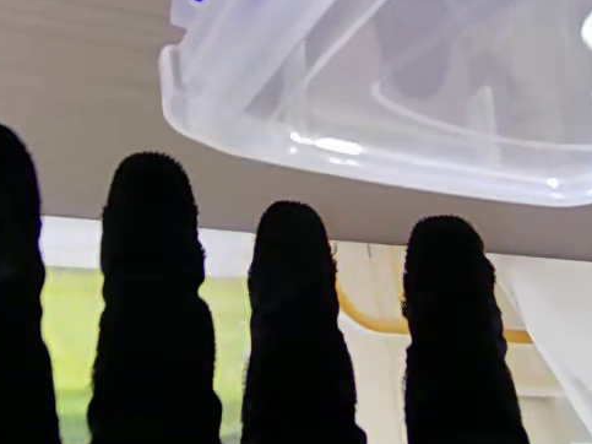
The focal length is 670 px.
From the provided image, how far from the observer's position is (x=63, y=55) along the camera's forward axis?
0.247m

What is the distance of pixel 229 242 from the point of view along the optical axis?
0.461 meters

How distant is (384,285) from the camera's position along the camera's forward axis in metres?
0.506

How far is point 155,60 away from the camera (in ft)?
0.831

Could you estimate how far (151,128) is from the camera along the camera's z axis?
309mm

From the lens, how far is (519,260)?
0.566m

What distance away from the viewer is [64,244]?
42.3 centimetres

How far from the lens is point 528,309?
0.550m

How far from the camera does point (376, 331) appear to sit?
19.33 inches
